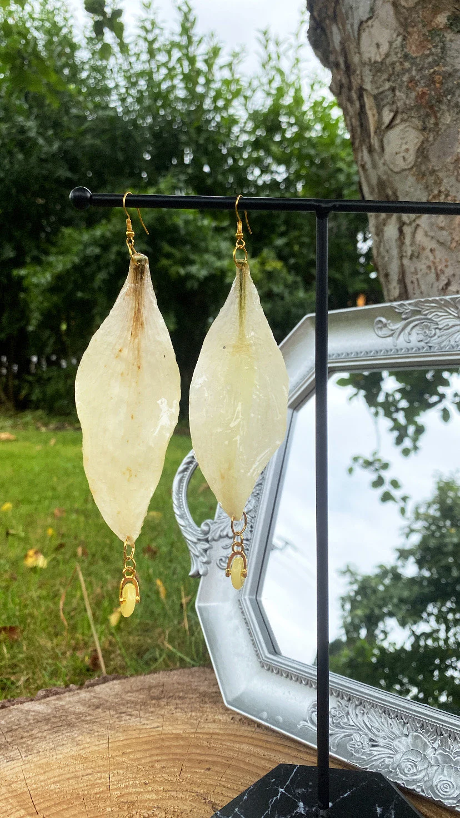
**Question:** What's the actual width across the dangle earring at <128, 409>?
**Answer:** 0.027 m.

**Question:** Between the two, the dangle earring at <128, 409> and the gold ear wire hook at <240, 235>, which is the larger?
**Answer:** The dangle earring.

**Question:** Quick question, how long is the black metal rod at <323, 510>?
**Answer:** 0.156 m.

**Question:** Report the point-to-point distance between the gold ear wire hook at <240, 235> and the dangle earring at <128, 409>.
**Answer:** 0.053 m.

